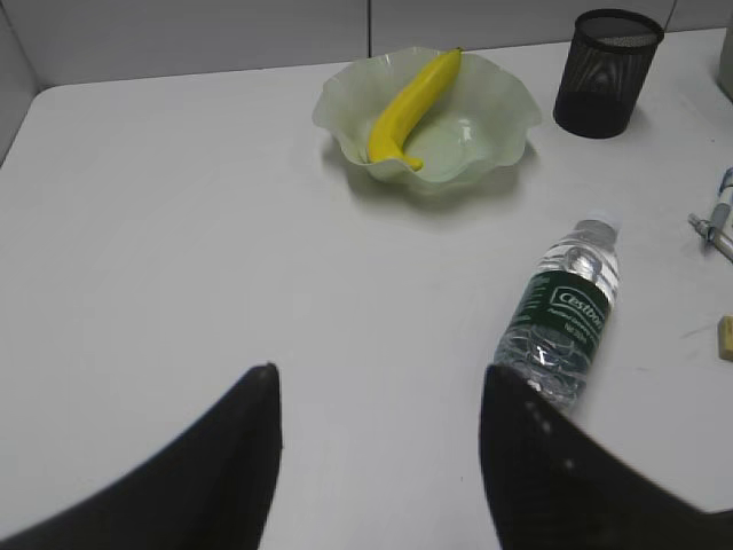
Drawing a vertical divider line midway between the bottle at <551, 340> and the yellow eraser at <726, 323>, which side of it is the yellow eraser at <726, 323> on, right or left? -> right
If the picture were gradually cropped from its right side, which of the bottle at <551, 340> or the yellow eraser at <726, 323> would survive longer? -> the bottle
